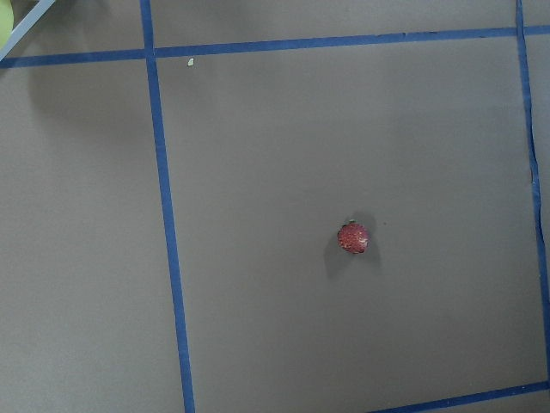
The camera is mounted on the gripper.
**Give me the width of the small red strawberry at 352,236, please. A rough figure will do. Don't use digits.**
Three centimetres.

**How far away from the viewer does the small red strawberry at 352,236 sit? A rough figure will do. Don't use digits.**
Thirty-nine centimetres.

